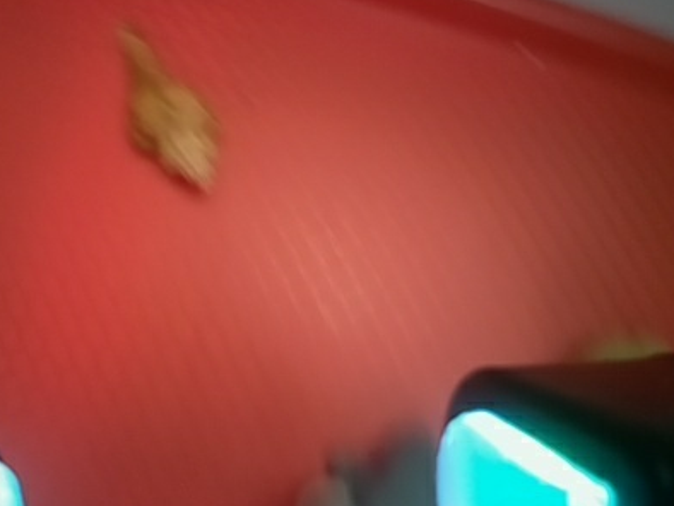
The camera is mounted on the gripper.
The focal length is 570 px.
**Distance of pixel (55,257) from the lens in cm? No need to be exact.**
21 cm

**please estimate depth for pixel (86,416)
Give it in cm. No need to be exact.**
21 cm

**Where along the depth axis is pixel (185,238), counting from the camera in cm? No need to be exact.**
22 cm

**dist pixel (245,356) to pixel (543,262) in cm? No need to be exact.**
12 cm

